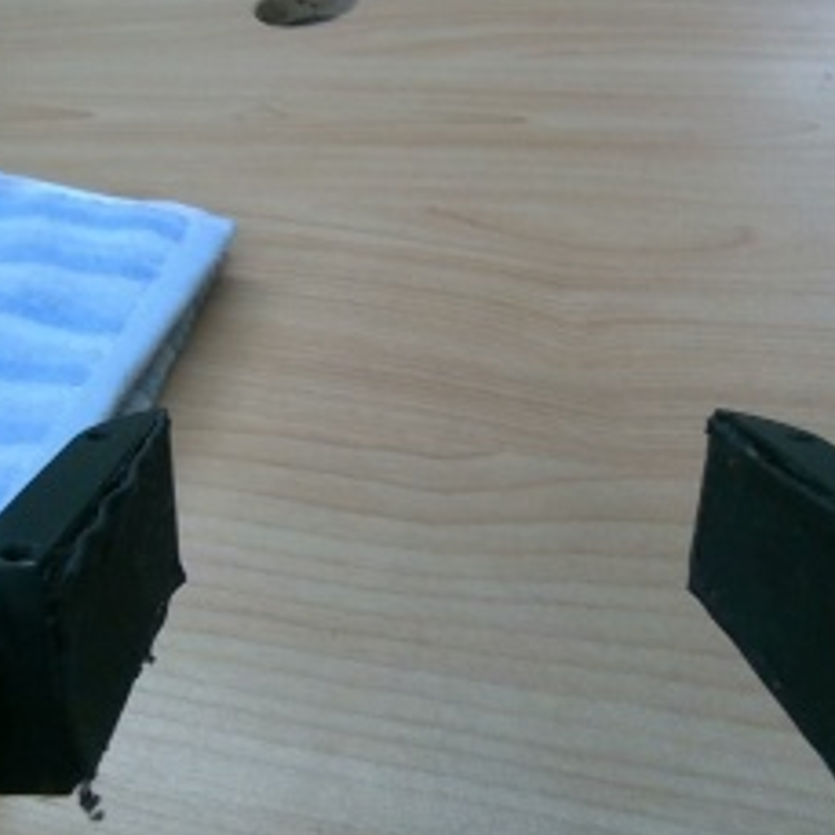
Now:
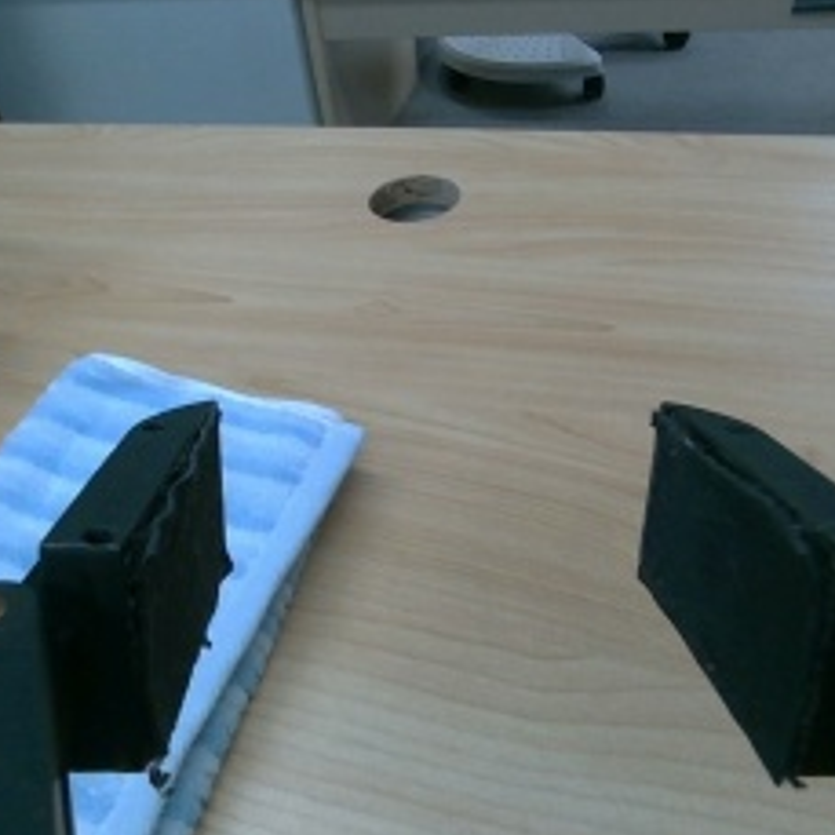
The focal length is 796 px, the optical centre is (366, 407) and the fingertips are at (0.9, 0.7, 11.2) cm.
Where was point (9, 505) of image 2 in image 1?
out of view
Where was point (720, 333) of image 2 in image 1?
[645, 119]
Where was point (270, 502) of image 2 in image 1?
[120, 301]
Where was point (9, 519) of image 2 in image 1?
out of view
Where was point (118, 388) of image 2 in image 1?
out of view
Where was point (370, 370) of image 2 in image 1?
[250, 176]
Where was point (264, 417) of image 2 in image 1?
[114, 213]
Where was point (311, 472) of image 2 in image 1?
[171, 267]
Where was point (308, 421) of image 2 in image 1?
[167, 213]
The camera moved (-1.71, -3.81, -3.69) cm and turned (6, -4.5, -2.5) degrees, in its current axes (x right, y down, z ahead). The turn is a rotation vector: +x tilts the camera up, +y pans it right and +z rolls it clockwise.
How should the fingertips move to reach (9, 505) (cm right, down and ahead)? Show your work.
In image 1: out of view, so can't triangulate
Depth by eye ≈ 26.5 cm
Right of the camera = (x − centre x) × depth ÷ focal length = (9 − 366) × 26.5 ÷ 796 = -11.9 cm
Down from the camera = (y − centre y) × depth ÷ focal length = (505 − 407) × 26.5 ÷ 796 = 3.3 cm
Offset = (right, down, depth) − fingertips = (-11.9, 3.3, 26.5) − (0.9, 0.7, 11.2) = (-12.8, 2.6, 15.3) cm
Is that point where the fingertips would close? no
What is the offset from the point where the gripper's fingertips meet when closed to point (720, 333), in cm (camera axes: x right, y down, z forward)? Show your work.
In image 1: (645, 119)
Lens distortion: small
Without the rotation = (645, 119) rotated by (-6, 4.5, 2.5) degrees = (718, 216)
Shift in y = 216 − 333 = -117 px
Pixels from centre = 216 − 407 = -191 px
Depth = (focal length × move down − pixels from centre × move ahead) ÷ shift = (796 × (-3.81) − (-191) × (-3.69)) ÷ (-117) = (-3032.76 − 704.79) ÷ (-117) = -3737.55 ÷ (-117) = 31.9 cm
Right of the camera = (x − centre x) × depth ÷ focal length = (720 − 366) × 31.9 ÷ 796 = 14.2 cm
Down from the camera = (y − centre y) × depth ÷ focal length = (333 − 407) × 31.9 ÷ 796 = -3.0 cm
Offset = (right, down, depth) − fingertips = (14.2, -3.0, 31.9) − (0.9, 0.7, 11.2) = (13.3, -3.7, 20.7) cm
Is that point where the fingertips would close? no
